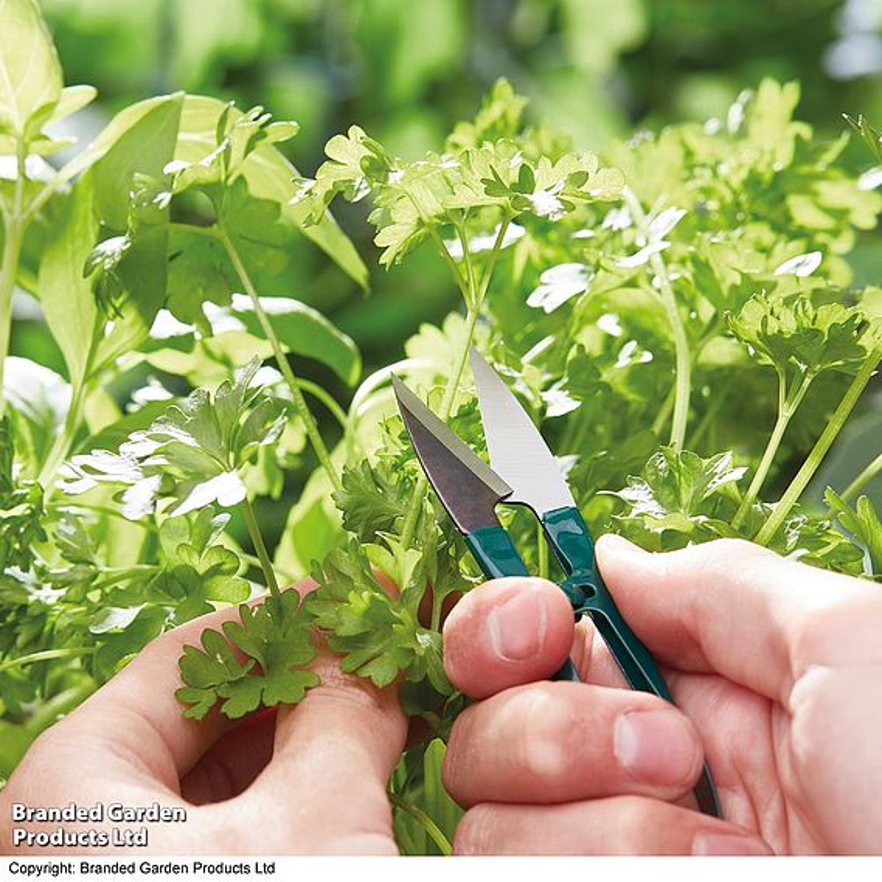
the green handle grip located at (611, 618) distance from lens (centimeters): 37
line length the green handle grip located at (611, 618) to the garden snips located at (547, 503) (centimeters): 3
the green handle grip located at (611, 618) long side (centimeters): 7
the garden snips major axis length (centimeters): 11
